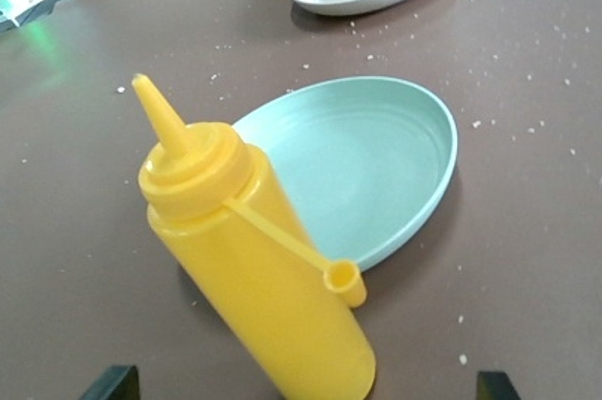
The yellow plastic squeeze bottle is, relative to the gripper in this image, on the left.
Horizontal move in the image needed to bring the yellow plastic squeeze bottle to the mint-green plate at <363, 148>: right.
The yellow plastic squeeze bottle is the target; the vertical direction the mint-green plate at <363, 148> needs to travel in the image is down.
